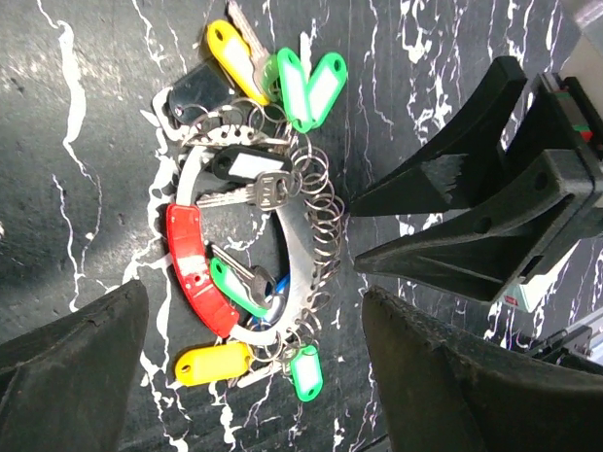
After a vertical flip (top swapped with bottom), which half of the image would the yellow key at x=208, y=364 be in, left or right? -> left
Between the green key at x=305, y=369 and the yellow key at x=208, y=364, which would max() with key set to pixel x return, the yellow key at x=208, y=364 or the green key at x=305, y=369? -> the green key
